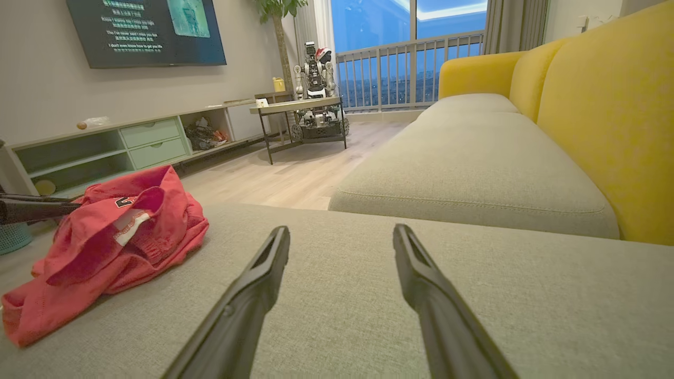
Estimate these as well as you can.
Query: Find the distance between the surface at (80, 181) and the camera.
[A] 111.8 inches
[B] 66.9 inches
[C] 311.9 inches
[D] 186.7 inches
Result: [B]
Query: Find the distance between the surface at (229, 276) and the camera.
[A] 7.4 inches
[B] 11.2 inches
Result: [B]
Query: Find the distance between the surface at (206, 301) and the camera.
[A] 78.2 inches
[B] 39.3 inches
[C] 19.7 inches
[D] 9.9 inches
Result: [D]
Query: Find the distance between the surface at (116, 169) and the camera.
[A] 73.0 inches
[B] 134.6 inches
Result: [A]
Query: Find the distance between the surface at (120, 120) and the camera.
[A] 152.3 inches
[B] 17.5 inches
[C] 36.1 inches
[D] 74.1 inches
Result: [D]
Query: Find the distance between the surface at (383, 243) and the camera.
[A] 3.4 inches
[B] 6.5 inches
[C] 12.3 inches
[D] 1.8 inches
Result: [C]
